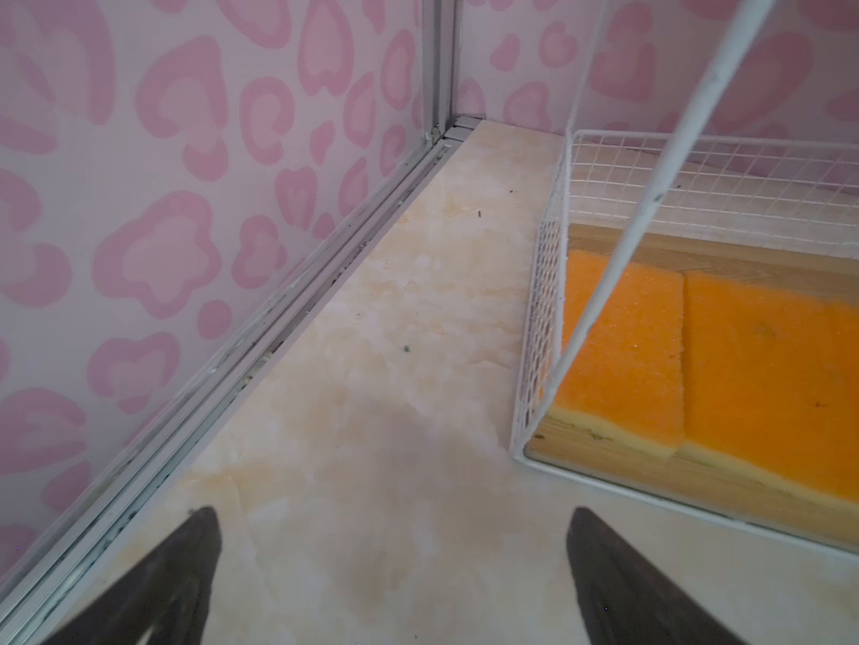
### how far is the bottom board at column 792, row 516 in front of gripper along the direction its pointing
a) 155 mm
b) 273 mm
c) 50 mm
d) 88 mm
c

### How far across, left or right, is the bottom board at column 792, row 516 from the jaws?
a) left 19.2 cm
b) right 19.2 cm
b

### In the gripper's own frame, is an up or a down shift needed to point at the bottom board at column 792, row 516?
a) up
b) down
b

